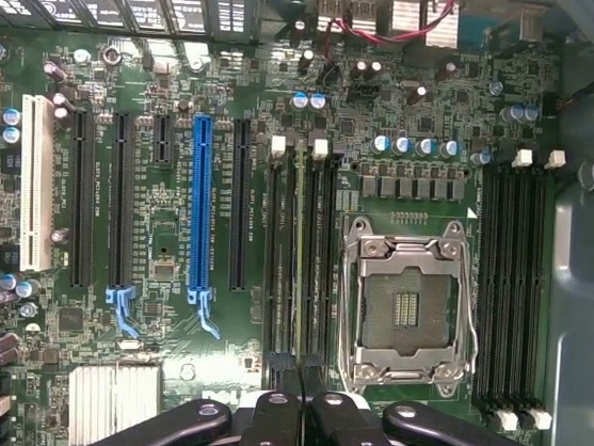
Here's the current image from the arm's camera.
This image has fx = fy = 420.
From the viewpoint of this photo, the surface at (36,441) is 0.212 m away.
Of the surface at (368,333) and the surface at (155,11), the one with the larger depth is the surface at (368,333).
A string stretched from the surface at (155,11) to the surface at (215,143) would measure 0.068 m.
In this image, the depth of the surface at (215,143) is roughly 0.227 m.
